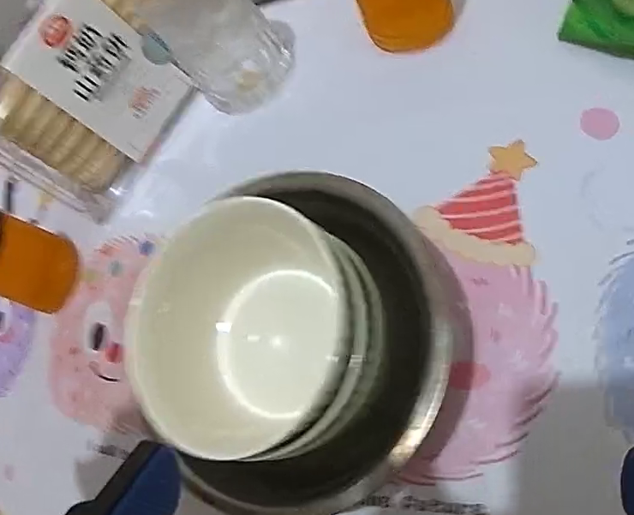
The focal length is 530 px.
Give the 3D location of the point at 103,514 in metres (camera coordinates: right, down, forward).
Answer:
(-0.042, 0.046, 0.084)

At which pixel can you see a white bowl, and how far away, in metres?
(242, 325), 0.281 metres

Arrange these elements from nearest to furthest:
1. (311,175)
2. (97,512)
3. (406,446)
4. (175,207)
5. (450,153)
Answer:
1. (97,512)
2. (406,446)
3. (311,175)
4. (450,153)
5. (175,207)

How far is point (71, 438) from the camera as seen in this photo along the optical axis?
378 millimetres

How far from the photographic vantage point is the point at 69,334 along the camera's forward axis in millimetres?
410

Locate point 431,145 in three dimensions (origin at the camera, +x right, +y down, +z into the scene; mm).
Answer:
(72, -73, 329)

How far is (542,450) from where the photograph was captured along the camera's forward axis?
24.4cm

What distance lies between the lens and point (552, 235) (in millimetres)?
279

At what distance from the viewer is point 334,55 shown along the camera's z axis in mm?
388

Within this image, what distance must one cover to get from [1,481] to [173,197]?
0.32 m

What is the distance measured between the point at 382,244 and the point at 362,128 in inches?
4.73

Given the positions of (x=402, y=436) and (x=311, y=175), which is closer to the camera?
(x=402, y=436)

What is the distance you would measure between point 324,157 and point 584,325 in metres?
0.20

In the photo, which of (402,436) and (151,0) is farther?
(151,0)

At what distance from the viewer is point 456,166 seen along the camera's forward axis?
317 mm

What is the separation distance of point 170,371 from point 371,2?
259 millimetres

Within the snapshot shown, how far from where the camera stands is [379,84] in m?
0.36

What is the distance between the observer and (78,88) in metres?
0.36

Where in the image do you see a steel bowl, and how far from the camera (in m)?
[418,308], 0.246 m
